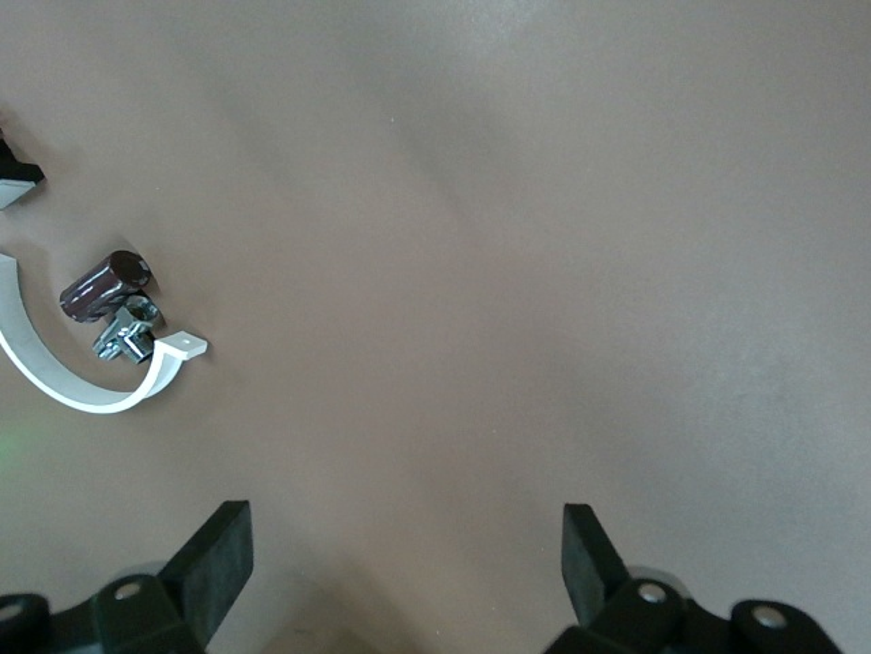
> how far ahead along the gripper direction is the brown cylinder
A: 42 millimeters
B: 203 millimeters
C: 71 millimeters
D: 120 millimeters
B: 203 millimeters
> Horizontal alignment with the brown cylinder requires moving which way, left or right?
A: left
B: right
A: left
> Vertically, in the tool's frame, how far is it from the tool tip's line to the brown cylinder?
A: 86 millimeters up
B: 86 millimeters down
A: 86 millimeters up
